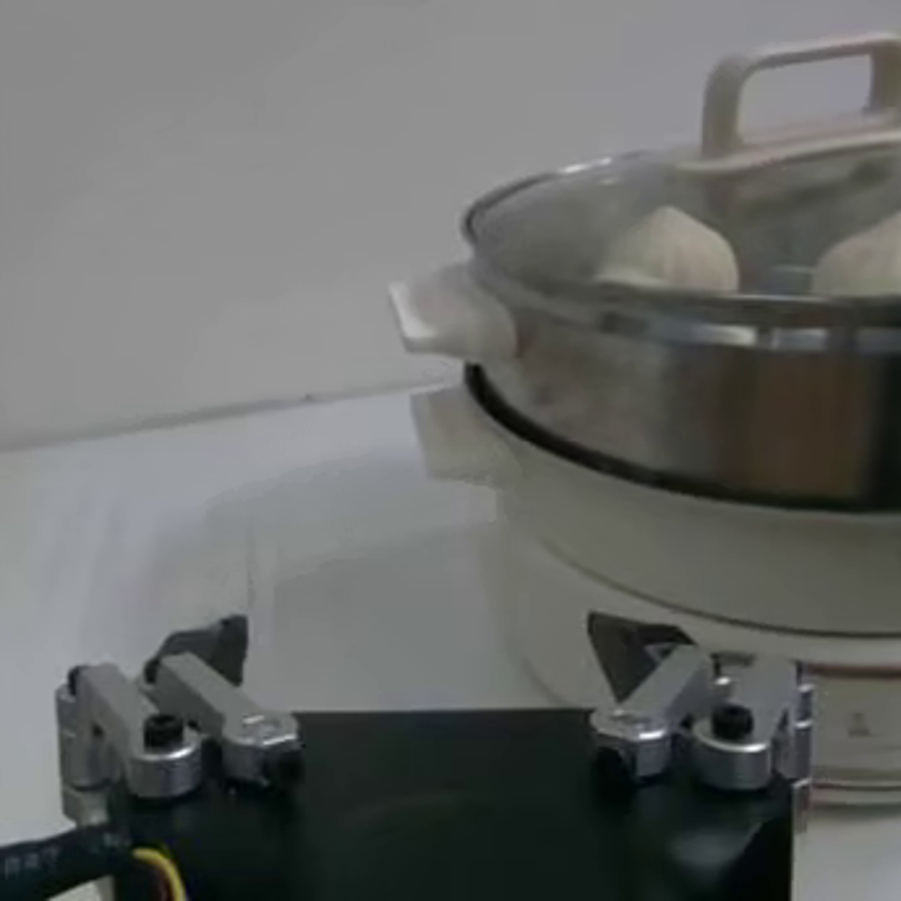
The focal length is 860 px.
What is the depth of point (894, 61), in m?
0.349
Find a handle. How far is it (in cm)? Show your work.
Location: (881, 129)
Edges: (788, 46), (806, 154)
Size in the image = √((806 - 788)² + (154 - 46)²) = 109 px
Real size ≈ 4.3 cm
Distance from the camera = focal length × real size / size in the image = 860 × 4.3 / 109 = 33.9 cm
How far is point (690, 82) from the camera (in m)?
0.717
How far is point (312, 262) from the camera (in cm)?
74.3
